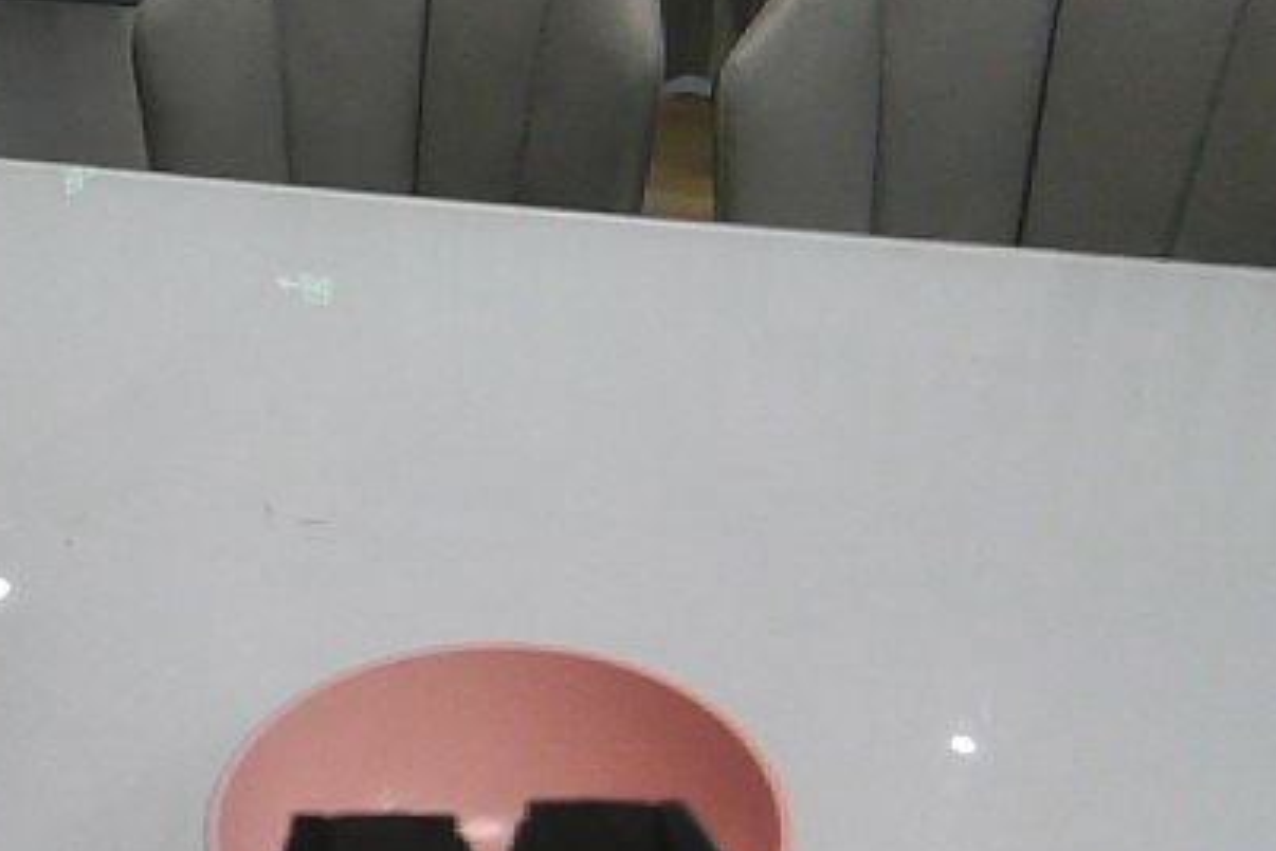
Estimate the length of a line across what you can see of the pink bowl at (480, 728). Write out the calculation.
Physical size ≈ 13.6 cm
Opposite edges: (217, 791), (769, 769)
Apparent size = √((769 − 217)² + (791 − 769)²) = 552 px
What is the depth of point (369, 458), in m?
0.653
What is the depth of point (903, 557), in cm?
57.9
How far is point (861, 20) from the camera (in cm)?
123.2
